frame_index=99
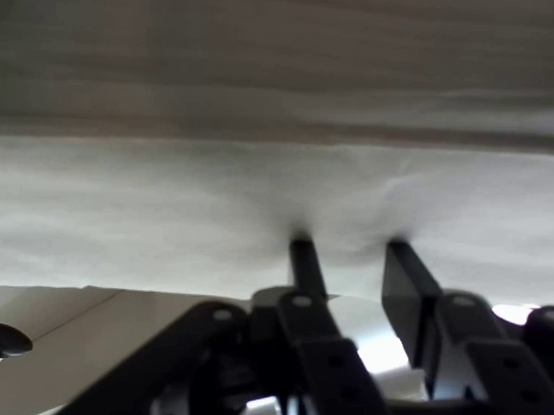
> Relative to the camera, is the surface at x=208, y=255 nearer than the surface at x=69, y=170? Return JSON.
{"answer": false}
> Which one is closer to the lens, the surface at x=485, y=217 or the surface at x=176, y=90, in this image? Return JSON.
{"answer": "surface at x=176, y=90"}
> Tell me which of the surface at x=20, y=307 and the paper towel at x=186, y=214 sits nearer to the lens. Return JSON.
{"answer": "paper towel at x=186, y=214"}
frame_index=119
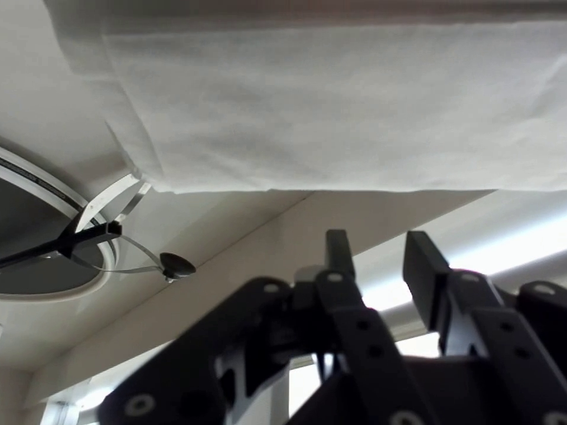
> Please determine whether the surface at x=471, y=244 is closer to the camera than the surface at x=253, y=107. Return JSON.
{"answer": false}
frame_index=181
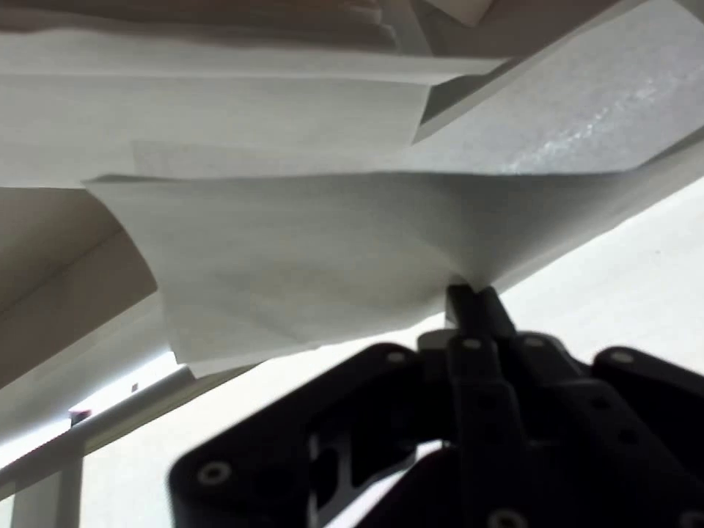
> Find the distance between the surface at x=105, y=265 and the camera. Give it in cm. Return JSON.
{"answer_cm": 54.6}
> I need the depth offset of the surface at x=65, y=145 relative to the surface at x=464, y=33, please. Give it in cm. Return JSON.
{"answer_cm": -15.0}
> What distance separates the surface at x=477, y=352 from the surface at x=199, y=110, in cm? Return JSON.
{"answer_cm": 17.5}
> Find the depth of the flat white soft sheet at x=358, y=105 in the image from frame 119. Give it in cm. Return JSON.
{"answer_cm": 14.0}
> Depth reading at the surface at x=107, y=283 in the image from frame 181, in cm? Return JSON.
{"answer_cm": 53.5}
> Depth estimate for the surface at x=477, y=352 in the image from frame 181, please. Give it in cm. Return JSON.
{"answer_cm": 12.3}
